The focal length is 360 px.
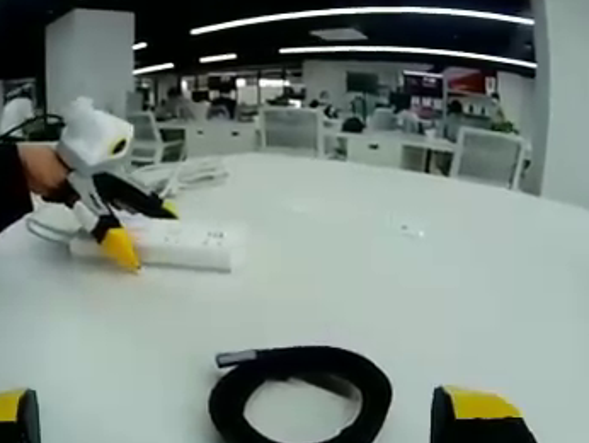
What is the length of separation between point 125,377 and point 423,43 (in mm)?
5757

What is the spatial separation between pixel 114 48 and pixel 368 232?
526.0 centimetres

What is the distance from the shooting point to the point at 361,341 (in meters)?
0.271

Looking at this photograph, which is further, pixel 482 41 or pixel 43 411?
pixel 482 41

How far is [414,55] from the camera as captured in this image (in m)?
4.983

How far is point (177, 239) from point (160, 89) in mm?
6011

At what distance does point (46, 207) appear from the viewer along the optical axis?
603 mm

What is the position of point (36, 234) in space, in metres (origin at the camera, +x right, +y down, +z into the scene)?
(-0.392, 0.015, 0.449)

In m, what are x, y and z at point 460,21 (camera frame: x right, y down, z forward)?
(2.449, -2.805, 4.147)

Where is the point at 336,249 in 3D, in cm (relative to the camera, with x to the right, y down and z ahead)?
(5.4, 3.6, 46.1)

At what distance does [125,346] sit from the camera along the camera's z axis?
230mm

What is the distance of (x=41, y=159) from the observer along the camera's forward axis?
1.136 ft

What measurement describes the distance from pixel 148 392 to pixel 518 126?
5.988 meters

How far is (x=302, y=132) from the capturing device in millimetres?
2501

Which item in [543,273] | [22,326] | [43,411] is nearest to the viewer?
[43,411]

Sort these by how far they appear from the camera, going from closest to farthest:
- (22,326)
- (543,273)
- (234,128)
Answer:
(22,326) < (543,273) < (234,128)

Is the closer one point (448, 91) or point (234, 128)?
point (234, 128)

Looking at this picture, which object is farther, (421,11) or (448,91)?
(448,91)

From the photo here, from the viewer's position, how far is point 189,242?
379mm

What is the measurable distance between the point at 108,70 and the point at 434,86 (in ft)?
15.669

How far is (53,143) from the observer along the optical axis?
0.363 metres

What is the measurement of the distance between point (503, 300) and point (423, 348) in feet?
0.503

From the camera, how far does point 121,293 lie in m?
0.308
